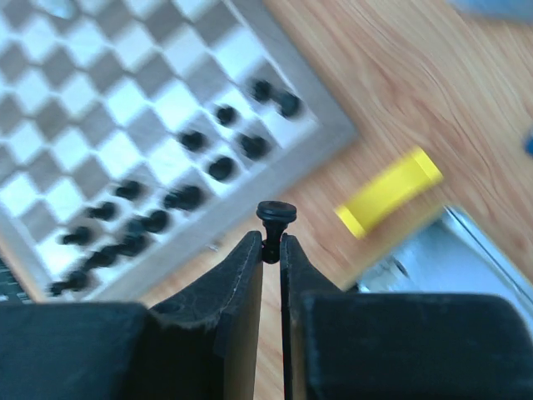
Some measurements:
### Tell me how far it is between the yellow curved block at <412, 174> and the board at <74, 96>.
Close to 27.0 cm.

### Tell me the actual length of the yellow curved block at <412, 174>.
I'd say 7.4 cm.

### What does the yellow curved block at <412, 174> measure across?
Probably around 2.7 cm.

